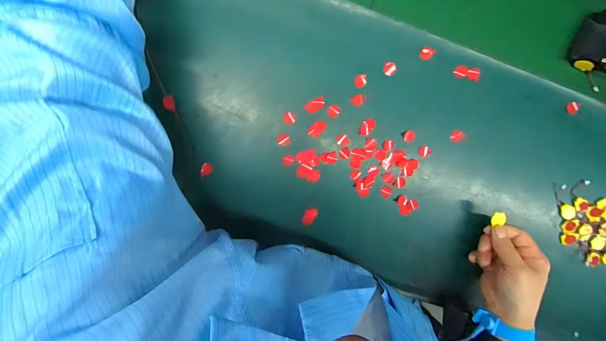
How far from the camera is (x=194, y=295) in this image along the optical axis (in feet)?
0.655

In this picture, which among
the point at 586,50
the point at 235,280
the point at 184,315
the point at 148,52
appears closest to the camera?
the point at 184,315

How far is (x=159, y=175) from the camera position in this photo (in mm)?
243

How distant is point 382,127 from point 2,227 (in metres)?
0.378

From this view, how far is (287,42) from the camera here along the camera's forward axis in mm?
363

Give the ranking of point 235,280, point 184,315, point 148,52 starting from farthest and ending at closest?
point 148,52
point 235,280
point 184,315

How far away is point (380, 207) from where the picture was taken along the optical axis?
41.4cm

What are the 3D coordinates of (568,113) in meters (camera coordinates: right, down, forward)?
(0.371, -0.080, 0.399)

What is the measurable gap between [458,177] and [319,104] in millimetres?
226

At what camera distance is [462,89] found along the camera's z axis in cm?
39.0

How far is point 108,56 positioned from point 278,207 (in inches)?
10.03

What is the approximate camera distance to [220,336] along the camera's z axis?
0.176 metres

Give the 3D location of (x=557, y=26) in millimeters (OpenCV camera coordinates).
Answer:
(358, -202, 402)

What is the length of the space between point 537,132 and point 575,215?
142mm

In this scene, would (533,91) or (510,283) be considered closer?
(510,283)

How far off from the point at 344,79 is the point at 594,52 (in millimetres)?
342

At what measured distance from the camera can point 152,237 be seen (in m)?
0.213

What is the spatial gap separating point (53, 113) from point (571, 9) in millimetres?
607

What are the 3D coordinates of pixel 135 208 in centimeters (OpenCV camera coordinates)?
(-12.0, 2.8, 20.6)

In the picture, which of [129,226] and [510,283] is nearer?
[129,226]

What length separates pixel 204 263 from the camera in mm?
227

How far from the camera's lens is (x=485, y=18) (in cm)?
42.4

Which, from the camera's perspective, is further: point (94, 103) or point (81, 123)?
point (94, 103)
